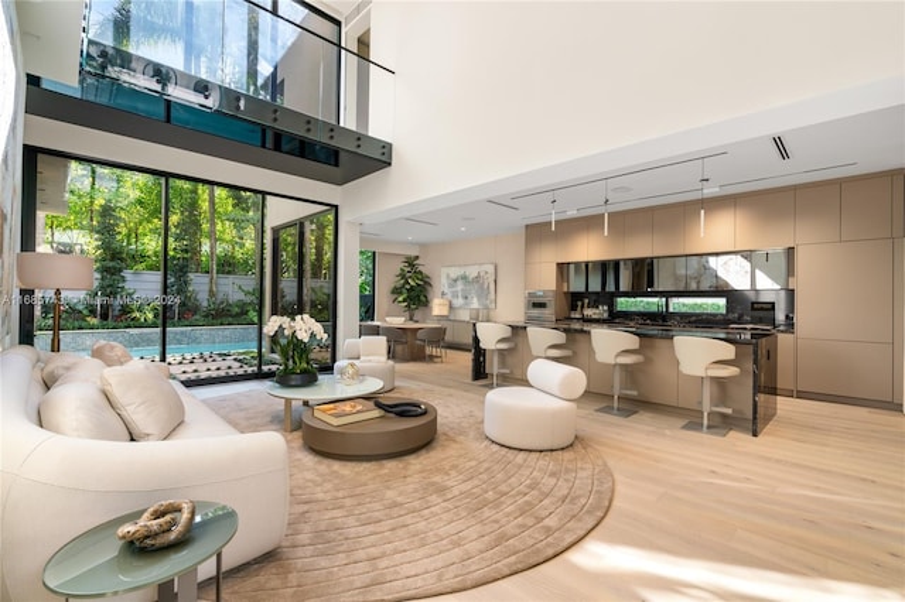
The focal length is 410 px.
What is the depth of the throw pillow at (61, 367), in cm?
266.3
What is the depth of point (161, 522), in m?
1.296
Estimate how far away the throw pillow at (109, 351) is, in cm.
356.1
